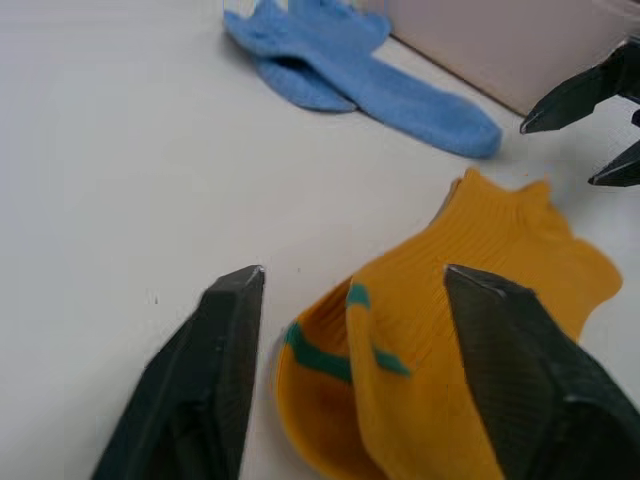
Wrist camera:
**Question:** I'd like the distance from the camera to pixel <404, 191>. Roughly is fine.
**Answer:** That's 23 centimetres.

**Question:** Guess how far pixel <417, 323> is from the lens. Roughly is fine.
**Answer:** About 15 centimetres.

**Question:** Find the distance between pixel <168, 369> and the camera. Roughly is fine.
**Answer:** 6 centimetres from the camera.

